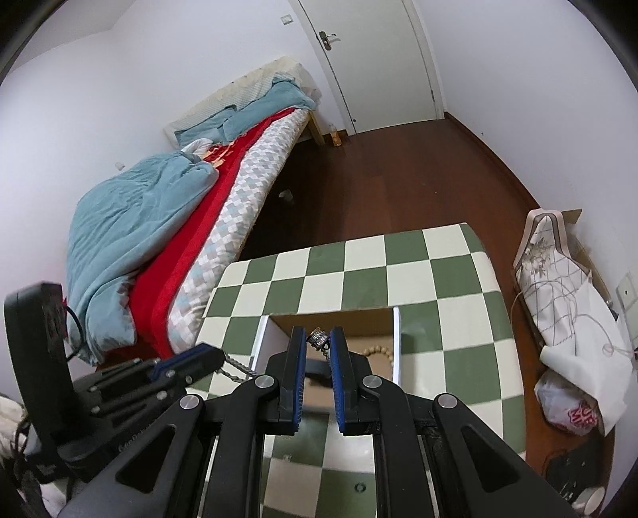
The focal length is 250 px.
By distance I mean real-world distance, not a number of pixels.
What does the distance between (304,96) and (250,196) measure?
1.286 m

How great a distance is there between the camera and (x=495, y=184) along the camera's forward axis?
102.8cm

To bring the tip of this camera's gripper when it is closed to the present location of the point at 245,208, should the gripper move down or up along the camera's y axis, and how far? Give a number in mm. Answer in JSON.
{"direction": "up", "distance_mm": 243}

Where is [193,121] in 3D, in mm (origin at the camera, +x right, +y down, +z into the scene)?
(-1225, -1480, 1882)

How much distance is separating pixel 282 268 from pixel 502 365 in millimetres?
430

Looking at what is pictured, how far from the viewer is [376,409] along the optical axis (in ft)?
0.220

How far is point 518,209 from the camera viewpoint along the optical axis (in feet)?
2.868

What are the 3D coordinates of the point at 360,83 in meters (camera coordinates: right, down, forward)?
(0.366, -1.580, 1.606)

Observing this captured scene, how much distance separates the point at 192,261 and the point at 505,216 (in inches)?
50.17

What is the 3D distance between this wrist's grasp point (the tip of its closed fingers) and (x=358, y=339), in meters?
0.231

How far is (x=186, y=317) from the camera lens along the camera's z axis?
51.2 cm

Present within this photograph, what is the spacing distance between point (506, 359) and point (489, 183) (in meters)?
1.225

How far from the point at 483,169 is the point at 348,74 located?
133.2 centimetres

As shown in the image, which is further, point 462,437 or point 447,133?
point 447,133

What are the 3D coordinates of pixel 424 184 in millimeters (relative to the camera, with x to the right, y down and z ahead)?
(596, -479, 1222)

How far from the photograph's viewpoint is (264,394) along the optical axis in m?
0.071

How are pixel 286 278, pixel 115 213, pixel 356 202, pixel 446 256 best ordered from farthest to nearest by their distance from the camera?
pixel 356 202
pixel 115 213
pixel 286 278
pixel 446 256

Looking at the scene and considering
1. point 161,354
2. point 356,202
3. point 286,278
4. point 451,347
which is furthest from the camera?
point 356,202

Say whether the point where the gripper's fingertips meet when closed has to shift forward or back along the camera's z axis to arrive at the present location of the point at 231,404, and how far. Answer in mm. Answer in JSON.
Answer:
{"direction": "back", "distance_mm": 66}

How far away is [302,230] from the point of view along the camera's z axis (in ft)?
4.338

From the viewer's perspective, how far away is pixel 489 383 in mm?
229

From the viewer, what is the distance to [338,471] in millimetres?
231

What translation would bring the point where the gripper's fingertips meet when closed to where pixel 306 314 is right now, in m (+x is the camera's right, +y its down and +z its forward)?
(-0.016, 0.021, 0.193)

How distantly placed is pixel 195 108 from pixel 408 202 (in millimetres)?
2152

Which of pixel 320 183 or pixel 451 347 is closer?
pixel 451 347

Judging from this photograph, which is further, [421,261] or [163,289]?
[163,289]

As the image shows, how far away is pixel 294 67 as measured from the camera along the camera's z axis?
4.900 feet
